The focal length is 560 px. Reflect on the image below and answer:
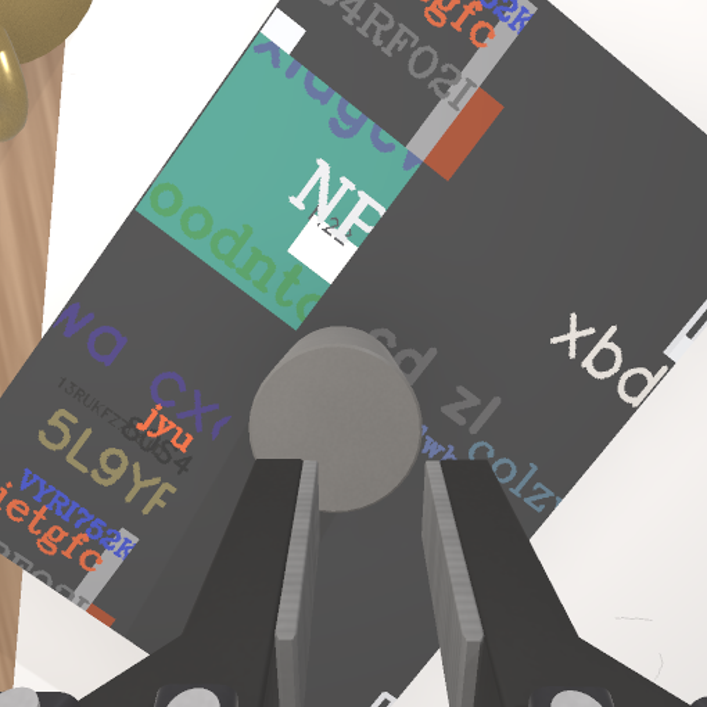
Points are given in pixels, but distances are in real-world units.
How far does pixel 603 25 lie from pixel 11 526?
24.5 cm

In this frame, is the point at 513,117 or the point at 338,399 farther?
the point at 513,117

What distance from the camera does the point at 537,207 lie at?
0.16 m

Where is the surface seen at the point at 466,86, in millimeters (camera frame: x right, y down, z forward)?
(32, -76, 159)

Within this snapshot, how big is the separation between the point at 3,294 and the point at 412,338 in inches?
5.40

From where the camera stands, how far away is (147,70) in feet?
0.58

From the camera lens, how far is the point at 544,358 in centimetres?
16.9

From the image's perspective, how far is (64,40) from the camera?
0.18 m

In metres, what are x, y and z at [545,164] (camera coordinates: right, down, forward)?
(0.056, -0.055, 0.162)

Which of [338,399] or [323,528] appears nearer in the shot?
[338,399]

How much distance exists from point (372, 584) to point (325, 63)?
6.21 inches

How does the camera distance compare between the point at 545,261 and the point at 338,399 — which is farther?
the point at 545,261

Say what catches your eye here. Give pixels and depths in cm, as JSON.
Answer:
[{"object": "book", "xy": [398, 226], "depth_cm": 16.4}, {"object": "cylinder", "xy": [340, 416], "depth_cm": 11.9}]

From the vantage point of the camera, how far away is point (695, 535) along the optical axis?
0.654 feet

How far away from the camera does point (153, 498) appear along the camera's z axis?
0.568ft

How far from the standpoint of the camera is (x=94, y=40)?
0.18 metres

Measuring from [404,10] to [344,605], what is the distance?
7.05 inches

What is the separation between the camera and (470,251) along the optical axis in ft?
0.54
